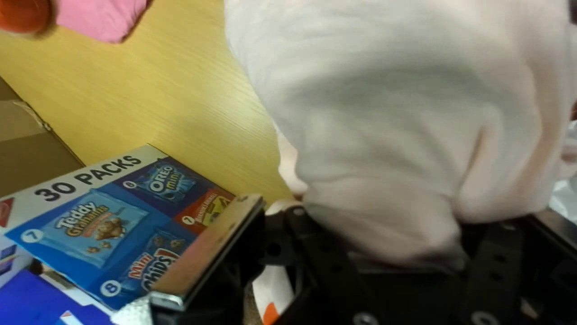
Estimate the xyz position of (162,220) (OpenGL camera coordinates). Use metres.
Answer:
(-0.132, -0.060, -0.348)

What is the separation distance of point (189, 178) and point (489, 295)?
16.02 inches

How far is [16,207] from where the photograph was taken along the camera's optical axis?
0.285 metres

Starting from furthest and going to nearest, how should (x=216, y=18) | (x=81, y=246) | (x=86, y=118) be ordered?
1. (x=86, y=118)
2. (x=216, y=18)
3. (x=81, y=246)

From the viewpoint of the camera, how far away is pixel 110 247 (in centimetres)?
29.2

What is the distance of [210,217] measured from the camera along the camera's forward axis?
38.8 cm

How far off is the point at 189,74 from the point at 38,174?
0.250m

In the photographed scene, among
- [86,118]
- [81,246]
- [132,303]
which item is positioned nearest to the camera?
[132,303]

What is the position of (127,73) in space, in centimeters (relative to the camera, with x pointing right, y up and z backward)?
(-22.2, 12.3, -45.7)

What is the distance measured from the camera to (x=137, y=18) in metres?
0.428

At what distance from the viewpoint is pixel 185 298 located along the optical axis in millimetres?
82

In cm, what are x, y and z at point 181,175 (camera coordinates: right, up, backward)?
(-14.2, -1.6, -43.8)

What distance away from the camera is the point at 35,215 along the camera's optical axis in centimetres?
28.6

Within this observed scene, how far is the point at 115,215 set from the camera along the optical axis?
0.325m

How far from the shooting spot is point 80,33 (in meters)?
0.459

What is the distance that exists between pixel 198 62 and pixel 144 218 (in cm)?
20.7

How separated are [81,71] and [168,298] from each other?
50.4 centimetres

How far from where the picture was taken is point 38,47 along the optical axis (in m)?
0.484

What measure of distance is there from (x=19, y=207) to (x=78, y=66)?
26.7 cm

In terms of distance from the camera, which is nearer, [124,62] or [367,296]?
[367,296]

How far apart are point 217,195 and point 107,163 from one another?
0.441 feet

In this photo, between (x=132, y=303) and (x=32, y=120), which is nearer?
(x=132, y=303)

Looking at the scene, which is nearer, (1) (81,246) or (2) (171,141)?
(1) (81,246)
